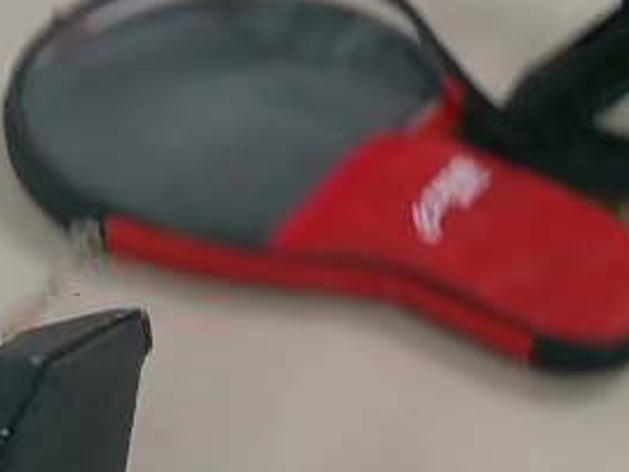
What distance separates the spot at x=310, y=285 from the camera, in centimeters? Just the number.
29.2
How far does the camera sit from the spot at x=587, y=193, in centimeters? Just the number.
30.8
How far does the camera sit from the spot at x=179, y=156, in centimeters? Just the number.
33.5
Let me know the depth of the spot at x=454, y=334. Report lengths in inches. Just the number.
11.1
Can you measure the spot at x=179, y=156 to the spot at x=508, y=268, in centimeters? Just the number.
12.8
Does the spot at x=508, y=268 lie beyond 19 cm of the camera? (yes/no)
Yes.
